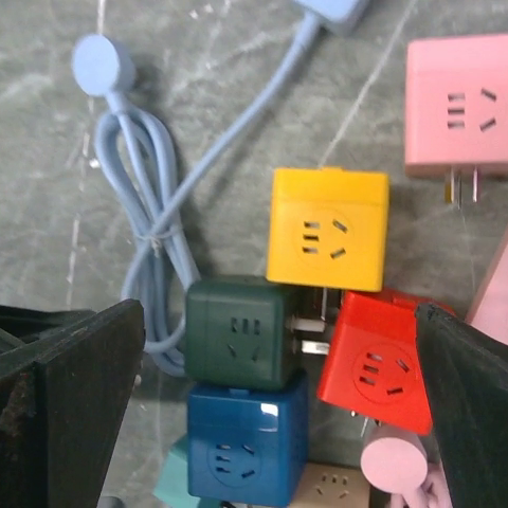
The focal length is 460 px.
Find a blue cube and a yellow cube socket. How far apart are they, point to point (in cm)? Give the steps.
Blue cube: at (248, 425), depth ≈ 24.4 cm
Yellow cube socket: at (328, 200), depth ≈ 22.9 cm
Difference across the image ≈ 12.5 cm
Depth difference = 24.4 − 22.9 = 1.5 cm
Straight-line distance = √(difference across the image² + depth difference²) = √(12.5² + 1.5²) = 12.6 cm
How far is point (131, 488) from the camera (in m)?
0.330
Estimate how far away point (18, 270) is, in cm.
34.0
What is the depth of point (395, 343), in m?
0.225
